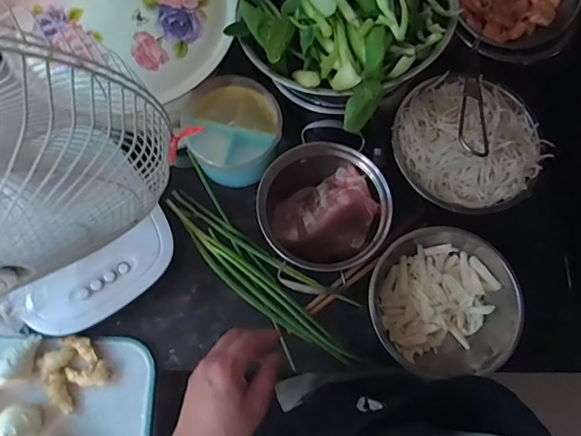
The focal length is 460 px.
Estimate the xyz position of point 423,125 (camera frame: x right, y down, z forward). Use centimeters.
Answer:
(17.1, -12.0, 60.1)

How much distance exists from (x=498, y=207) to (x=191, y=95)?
0.412 m

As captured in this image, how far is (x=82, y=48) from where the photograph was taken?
0.500 metres

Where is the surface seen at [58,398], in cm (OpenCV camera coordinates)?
(-27.8, 21.6, 54.9)

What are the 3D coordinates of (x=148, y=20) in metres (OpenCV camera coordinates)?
(-0.158, -0.220, 0.511)

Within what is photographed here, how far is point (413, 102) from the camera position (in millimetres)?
611

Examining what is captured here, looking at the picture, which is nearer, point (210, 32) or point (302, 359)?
point (210, 32)

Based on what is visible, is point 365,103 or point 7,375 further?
point 7,375

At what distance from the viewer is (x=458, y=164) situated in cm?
60.0

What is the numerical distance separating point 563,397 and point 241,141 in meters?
1.375

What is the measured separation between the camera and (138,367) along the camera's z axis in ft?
1.878

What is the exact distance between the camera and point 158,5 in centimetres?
51.8

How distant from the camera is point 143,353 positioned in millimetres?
578

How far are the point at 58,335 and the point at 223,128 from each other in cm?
32.2

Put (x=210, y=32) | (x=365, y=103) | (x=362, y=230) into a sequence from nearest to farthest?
(x=365, y=103) < (x=210, y=32) < (x=362, y=230)

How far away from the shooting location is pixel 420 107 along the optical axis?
1.998 ft

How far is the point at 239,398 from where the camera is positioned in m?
0.398

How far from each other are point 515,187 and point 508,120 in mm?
93

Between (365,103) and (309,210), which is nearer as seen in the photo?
(365,103)

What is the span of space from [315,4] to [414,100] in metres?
0.212

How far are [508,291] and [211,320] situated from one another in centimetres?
37.3

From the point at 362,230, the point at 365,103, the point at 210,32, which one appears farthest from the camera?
the point at 362,230

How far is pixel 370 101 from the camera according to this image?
16.92 inches
